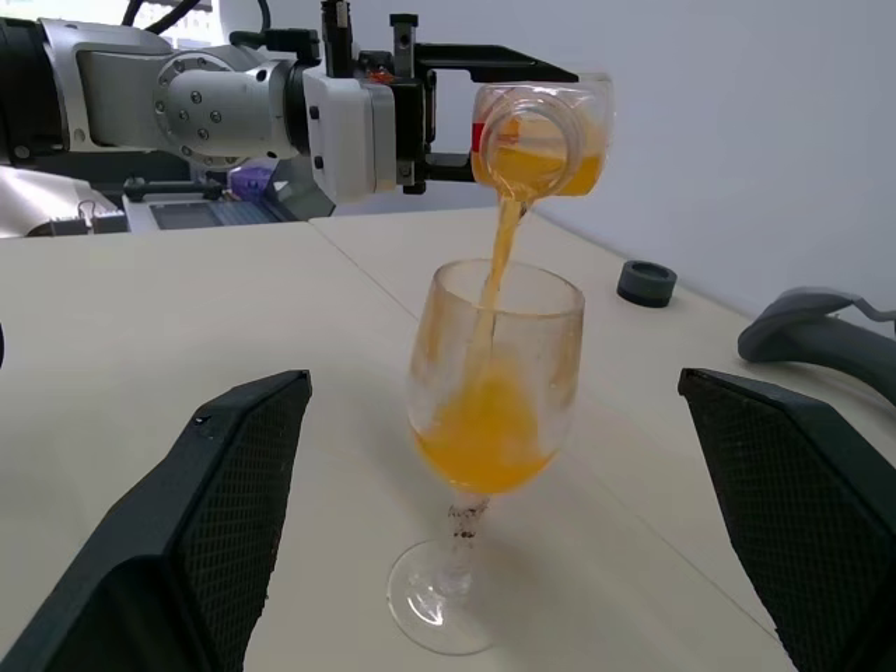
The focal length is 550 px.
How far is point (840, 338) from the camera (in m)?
0.503
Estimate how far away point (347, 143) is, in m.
0.232
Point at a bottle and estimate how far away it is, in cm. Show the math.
Position in the image: (539, 133)
Endpoints: (472, 147), (609, 134)
Size in pixels = √((609 − 472)² + (147 − 134)²) = 138 px
Actual size ≈ 5.9 cm
Depth = focal length × actual size ÷ size in pixels = 550 × 5.9 ÷ 138 = 23.5 cm
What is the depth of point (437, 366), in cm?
21.3
